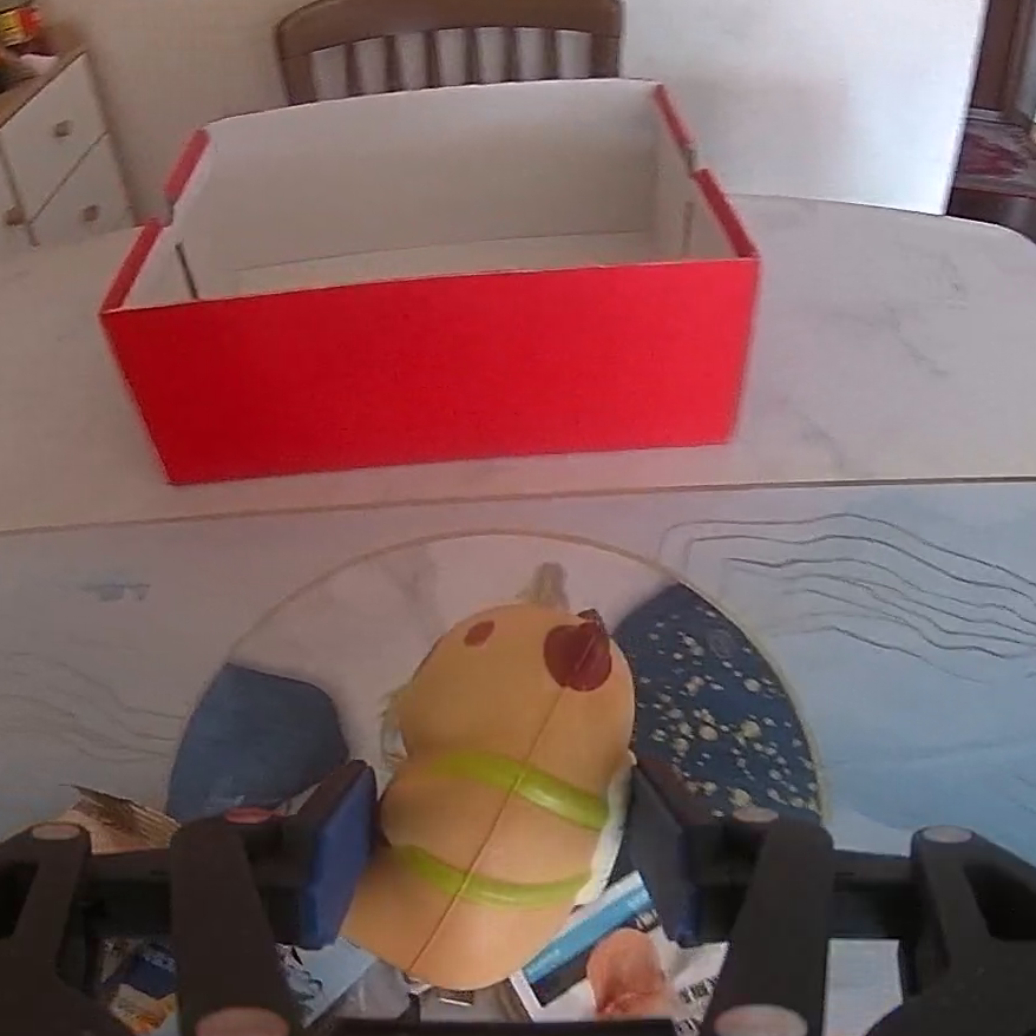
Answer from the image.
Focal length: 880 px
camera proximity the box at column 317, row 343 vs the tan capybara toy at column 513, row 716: tan capybara toy
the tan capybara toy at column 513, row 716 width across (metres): 0.034
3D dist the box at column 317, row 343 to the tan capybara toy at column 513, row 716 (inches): 10.2
